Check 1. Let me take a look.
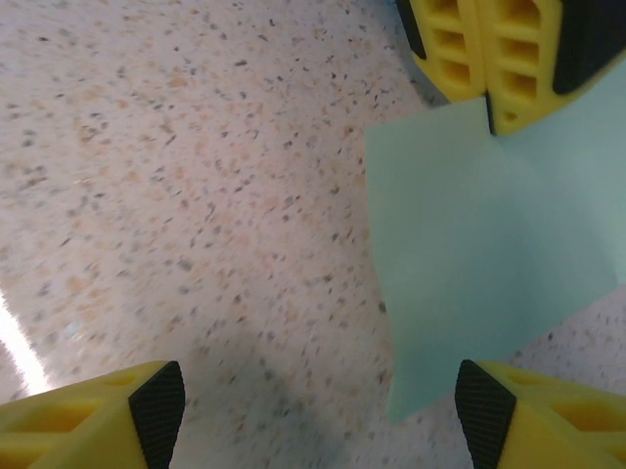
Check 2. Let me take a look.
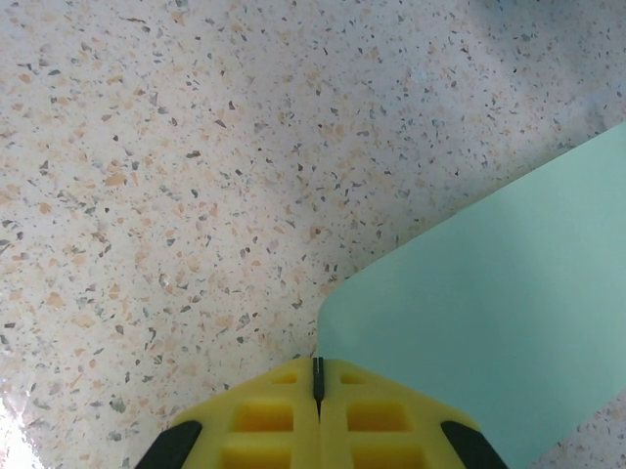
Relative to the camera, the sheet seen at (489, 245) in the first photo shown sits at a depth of 152 mm.
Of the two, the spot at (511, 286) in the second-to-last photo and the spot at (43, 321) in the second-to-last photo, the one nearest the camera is the spot at (43, 321) in the second-to-last photo.
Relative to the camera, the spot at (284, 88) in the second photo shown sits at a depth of 137 mm.
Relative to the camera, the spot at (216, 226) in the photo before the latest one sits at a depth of 130 mm.
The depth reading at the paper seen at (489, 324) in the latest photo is 139 mm.
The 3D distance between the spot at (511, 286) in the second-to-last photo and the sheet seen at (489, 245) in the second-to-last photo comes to 19 mm.
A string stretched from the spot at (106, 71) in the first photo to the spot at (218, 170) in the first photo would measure 51 mm.
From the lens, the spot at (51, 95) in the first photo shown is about 125 mm away.
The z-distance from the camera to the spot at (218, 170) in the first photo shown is 134 mm.
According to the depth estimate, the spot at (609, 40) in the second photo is 201 mm from the camera.
